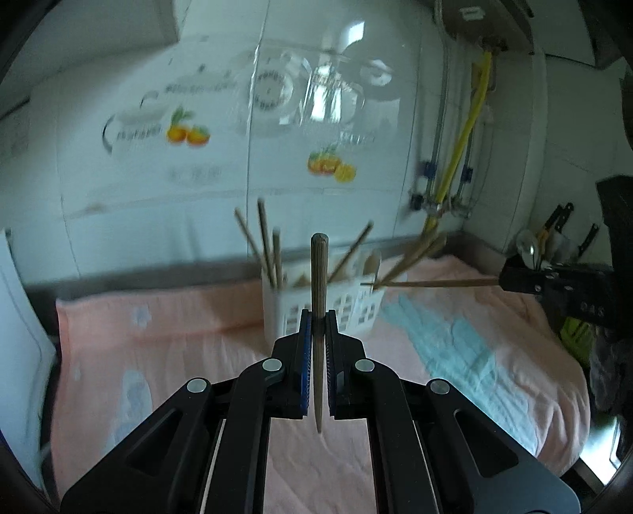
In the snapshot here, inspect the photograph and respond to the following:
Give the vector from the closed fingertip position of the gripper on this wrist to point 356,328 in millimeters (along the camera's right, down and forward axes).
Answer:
(62, 85, 257)

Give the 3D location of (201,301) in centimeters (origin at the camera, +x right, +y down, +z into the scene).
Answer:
(-19.0, 7.5, 35.9)

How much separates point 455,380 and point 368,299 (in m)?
0.217

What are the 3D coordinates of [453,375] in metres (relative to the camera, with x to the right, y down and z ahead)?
(0.231, 0.206, 0.336)

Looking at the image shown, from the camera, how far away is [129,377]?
255 millimetres

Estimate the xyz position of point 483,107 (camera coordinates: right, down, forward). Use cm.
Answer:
(44.8, -40.5, 45.8)

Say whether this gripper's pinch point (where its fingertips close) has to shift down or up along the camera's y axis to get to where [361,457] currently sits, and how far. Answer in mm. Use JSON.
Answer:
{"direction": "down", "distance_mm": 212}

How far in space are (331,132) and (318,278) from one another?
0.345 meters

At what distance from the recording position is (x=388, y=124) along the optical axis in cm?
41.4

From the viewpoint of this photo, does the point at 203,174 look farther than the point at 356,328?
No

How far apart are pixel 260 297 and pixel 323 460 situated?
276mm

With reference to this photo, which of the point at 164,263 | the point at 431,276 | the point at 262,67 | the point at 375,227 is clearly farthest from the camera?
the point at 431,276

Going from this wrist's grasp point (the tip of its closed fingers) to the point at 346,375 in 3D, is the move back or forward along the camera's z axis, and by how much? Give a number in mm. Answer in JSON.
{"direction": "back", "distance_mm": 60}

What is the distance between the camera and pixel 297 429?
25.2cm

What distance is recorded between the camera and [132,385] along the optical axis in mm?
246

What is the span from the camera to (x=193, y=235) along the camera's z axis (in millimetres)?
353

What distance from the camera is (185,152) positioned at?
0.953ft

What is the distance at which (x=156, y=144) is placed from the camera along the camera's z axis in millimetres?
262

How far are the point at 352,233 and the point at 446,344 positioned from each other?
298mm

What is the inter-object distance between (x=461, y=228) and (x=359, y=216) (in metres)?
0.427

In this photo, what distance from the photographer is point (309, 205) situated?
42.4 cm

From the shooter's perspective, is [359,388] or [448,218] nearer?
[359,388]

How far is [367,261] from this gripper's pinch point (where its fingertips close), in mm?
291

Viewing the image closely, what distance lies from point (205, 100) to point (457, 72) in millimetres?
592

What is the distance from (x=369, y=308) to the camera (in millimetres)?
380

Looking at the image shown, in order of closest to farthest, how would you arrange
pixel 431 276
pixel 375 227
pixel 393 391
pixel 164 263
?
1. pixel 393 391
2. pixel 164 263
3. pixel 375 227
4. pixel 431 276

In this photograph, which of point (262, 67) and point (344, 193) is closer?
point (262, 67)
